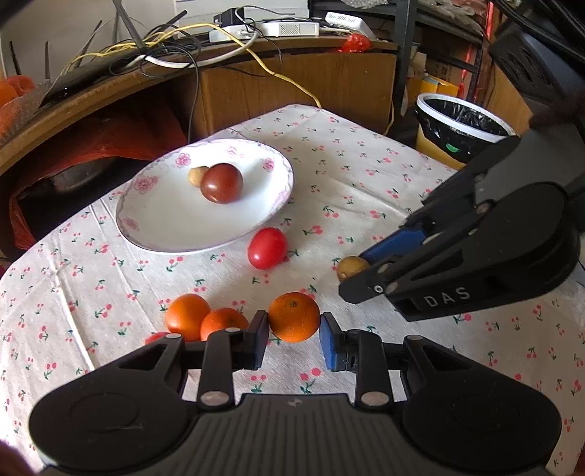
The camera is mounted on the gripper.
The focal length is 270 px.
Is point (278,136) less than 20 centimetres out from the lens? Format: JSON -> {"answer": false}
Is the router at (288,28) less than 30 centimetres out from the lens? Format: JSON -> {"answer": false}
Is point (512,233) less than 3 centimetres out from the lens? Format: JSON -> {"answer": false}
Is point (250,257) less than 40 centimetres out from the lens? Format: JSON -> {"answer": true}
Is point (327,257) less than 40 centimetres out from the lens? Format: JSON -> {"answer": true}
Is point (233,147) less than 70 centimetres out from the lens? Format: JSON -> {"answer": true}
